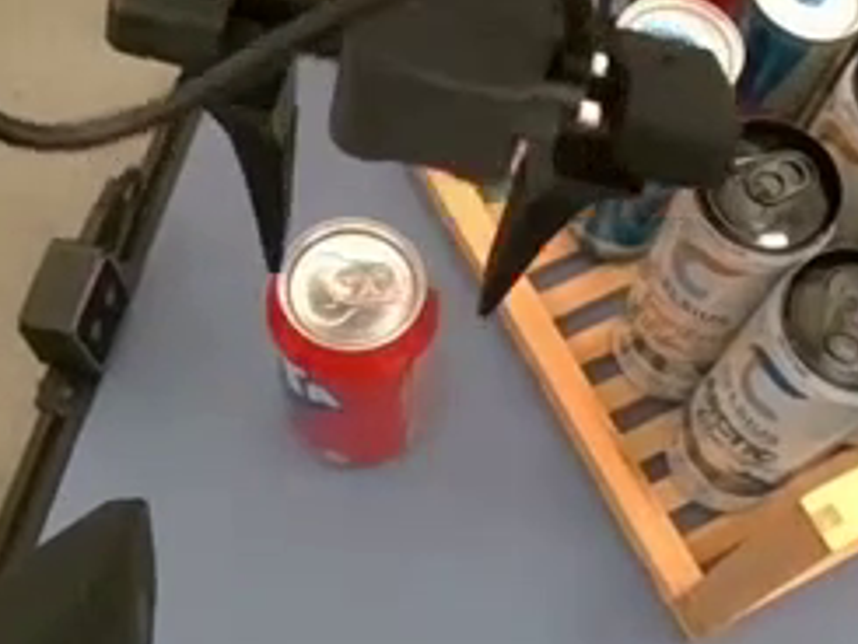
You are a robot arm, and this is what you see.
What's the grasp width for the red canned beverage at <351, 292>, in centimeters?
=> Roughly 5.7 cm
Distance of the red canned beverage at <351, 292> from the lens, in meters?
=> Roughly 0.410 m
